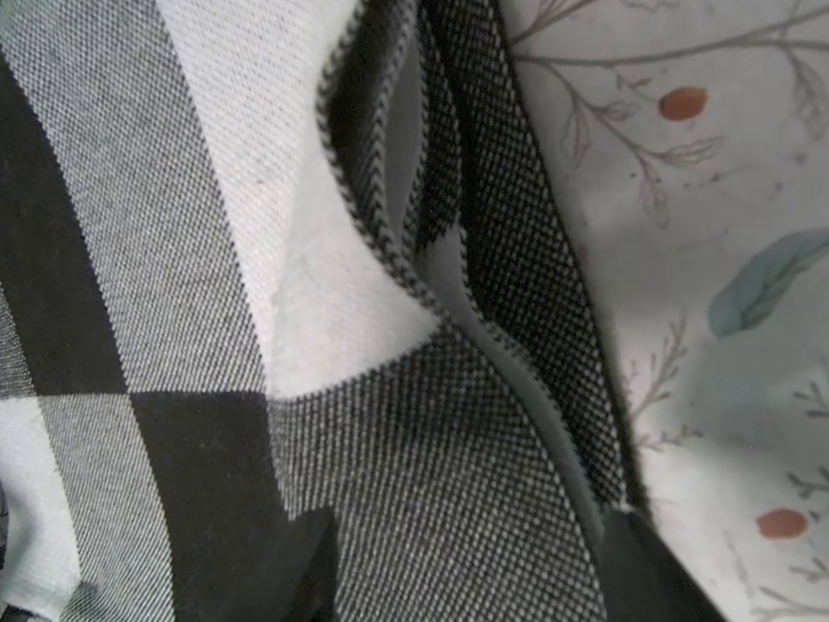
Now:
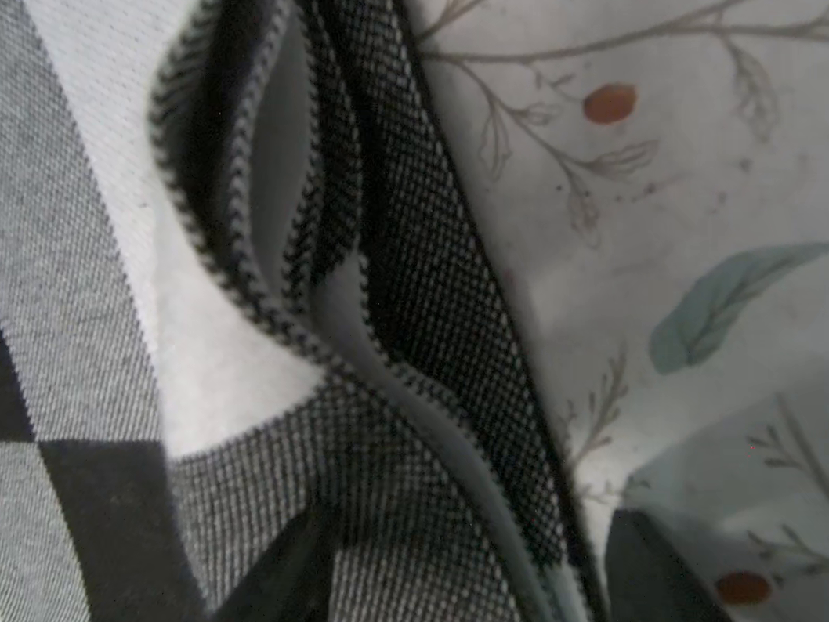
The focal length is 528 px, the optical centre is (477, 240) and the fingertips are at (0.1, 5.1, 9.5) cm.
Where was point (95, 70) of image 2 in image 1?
[219, 63]
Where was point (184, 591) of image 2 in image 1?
[268, 528]
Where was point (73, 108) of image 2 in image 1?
[193, 95]
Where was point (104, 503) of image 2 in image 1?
[193, 449]
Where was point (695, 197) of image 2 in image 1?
[755, 185]
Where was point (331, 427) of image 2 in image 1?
[437, 370]
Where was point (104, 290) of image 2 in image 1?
[210, 256]
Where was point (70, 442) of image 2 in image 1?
[163, 394]
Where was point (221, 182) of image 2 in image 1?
[362, 161]
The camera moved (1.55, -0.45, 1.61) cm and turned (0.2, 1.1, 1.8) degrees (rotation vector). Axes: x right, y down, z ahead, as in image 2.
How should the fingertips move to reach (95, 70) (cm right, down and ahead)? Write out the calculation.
Match in image 1: (219, 63)
Lens distortion: small
Corrected for the turn = (219, 63) rotated by (-0.2, -1.1, -1.8) degrees = (201, 72)
Parallax in x = 201 − 95 = 106 px
Pixels from centre = 201 − 477 = -276 px
Depth = (focal length × move right − pixels from centre × move ahead) ÷ parallax = (528 × 1.55 − (-276) × 1.61) ÷ 106 = (818.4 − (-444.36)) ÷ 106 = 1262.76 ÷ 106 = 11.9 cm
Right of the camera ≈ -8.6 cm
Down from the camera ≈ -3.6 cm
From the fingertips = (right, down, depth) − fingertips = (-8.6, -3.6, 11.9) − (0.1, 5.1, 9.5) = (-8.7, -8.7, 2.4) cm
Would the fingertips close on that exact spot? no
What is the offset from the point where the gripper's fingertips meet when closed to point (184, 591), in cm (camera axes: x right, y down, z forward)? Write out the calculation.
Match in image 1: (268, 528)
Lens distortion: small
Corrected for the turn = (268, 528) rotated by (-0.2, -1.1, -1.8) degrees = (265, 539)
Parallax in x = 265 − 184 = 81 px
Pixels from centre = 265 − 477 = -212 px
Depth = (focal length × move right − pixels from centre × move ahead) ÷ parallax = (528 × 1.55 − (-212) × 1.61) ÷ 81 = (818.4 − (-341.32)) ÷ 81 = 1159.72 ÷ 81 = 14.3 cm
Right of the camera ≈ -7.9 cm
Down from the camera ≈ 8.9 cm
From the fingertips = (right, down, depth) − fingertips = (-7.9, 8.9, 14.3) − (0.1, 5.1, 9.5) = (-8.0, 3.8, 4.8) cm
Would the fingertips close on that exact spot? no
